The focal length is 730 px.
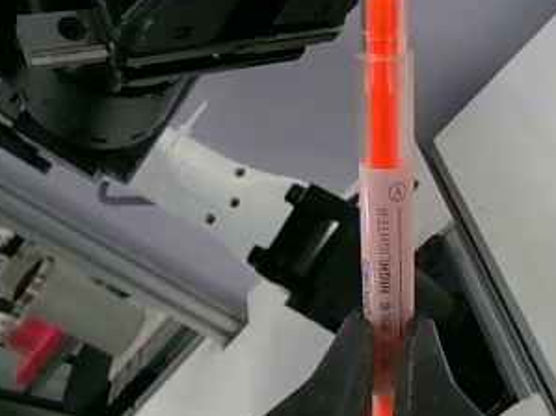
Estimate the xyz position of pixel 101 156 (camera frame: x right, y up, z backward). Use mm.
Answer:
(-68, 20, -308)

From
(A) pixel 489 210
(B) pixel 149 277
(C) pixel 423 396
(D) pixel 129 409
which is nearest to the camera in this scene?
(C) pixel 423 396

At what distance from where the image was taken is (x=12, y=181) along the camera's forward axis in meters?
0.755

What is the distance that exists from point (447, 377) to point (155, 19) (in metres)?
0.094

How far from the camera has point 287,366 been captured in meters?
0.689

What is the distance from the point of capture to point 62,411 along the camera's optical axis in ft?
6.362

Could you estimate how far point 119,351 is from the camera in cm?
114.5

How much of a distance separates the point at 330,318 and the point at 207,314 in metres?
0.400

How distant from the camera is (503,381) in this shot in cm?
44.0

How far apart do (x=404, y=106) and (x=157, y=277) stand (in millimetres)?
702

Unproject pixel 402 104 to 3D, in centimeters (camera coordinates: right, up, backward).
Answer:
(2.1, 1.8, -12.5)

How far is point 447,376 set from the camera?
10.6 cm

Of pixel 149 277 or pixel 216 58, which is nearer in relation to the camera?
pixel 216 58

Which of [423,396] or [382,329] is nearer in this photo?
[423,396]

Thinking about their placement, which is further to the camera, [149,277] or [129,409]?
[129,409]

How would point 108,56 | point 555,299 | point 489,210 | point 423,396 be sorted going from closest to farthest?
point 423,396
point 108,56
point 555,299
point 489,210

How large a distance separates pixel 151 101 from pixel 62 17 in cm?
9.0

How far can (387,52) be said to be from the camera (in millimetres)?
121

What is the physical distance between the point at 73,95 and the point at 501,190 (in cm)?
39.9

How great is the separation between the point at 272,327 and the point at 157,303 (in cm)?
13.6

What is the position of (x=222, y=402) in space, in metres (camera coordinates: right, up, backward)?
(-0.055, -0.198, -0.759)

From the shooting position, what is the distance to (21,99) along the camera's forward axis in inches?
11.14

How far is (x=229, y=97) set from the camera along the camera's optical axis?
2.400ft
